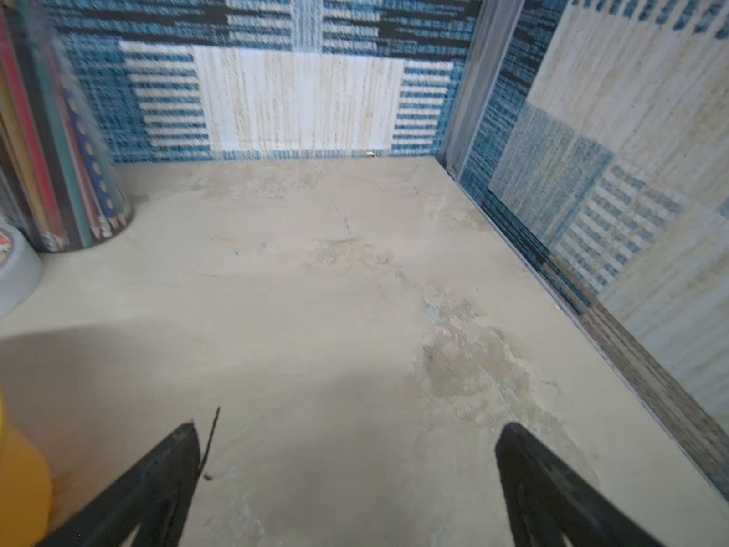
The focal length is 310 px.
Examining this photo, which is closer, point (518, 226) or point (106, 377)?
point (106, 377)

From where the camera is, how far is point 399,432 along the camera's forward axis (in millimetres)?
190

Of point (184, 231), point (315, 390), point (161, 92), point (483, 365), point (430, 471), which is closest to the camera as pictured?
point (430, 471)

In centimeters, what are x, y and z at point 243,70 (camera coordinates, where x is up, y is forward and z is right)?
(22.4, 35.6, -14.4)

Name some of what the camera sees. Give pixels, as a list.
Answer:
- clear pencil cup (36, 142)

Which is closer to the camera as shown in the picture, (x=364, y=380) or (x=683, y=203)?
(x=364, y=380)

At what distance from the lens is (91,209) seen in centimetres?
23.9

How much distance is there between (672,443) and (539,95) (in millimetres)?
322

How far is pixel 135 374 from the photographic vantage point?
189 millimetres

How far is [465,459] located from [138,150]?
0.463 m

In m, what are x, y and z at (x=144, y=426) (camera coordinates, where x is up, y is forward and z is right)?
(-0.082, 0.170, -0.126)

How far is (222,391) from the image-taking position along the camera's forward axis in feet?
0.625

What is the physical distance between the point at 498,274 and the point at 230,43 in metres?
0.371

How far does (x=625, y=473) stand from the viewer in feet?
0.644

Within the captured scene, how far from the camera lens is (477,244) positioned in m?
0.331

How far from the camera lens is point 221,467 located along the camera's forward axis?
0.164 metres

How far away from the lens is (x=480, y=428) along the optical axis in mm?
201

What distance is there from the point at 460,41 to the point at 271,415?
18.31 inches
